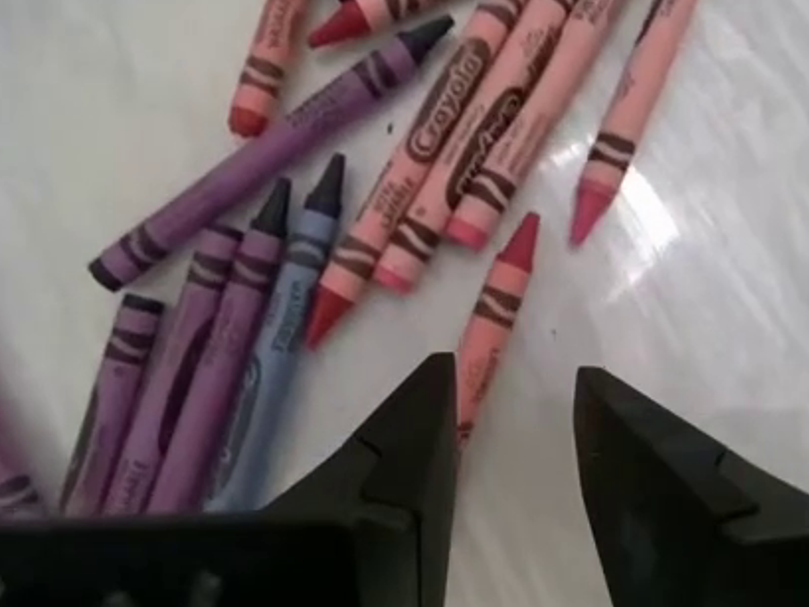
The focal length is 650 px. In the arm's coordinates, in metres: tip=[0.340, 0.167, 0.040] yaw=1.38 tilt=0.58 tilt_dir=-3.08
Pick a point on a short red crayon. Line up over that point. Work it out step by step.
Short red crayon: at (495, 311)
Where the gripper would land: (536, 395)
Gap right in the image ≈ -0.007 m
Gap up in the image ≈ 0.016 m
Image right, in the arm's axes = (cos(yaw), sin(yaw)) = (cos(1.38), sin(1.38)) = (0.190, 0.982)
Image up, in the arm's axes = (-sin(yaw), cos(yaw)) = (-0.982, 0.190)
Move = gap right * image right + gap up * image up = -0.007 * (0.190, 0.982) + 0.016 * (-0.982, 0.190) = (-0.017, -0.004) m
Goal = tip + move = (0.340, 0.167) + (-0.017, -0.004) = (0.323, 0.163) m
Length of the move = sqrt((-0.017)^2 + (-0.004)^2) = 0.017 m
Lined up to begin with (within 0.02 m)? 0.017 < 0.02, so yes
